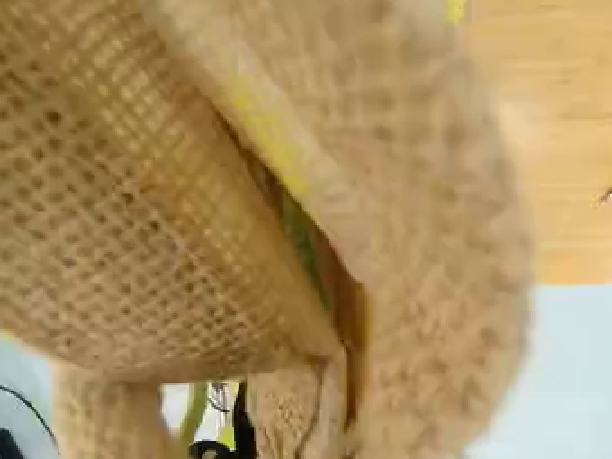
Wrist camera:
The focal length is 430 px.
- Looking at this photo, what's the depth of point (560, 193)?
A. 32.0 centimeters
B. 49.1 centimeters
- B. 49.1 centimeters
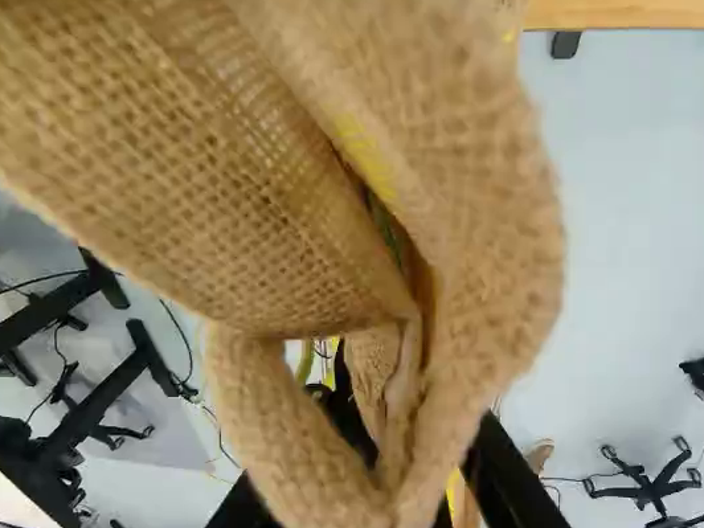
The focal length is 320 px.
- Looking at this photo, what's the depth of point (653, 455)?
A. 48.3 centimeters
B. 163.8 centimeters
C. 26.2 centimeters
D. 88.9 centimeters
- B. 163.8 centimeters
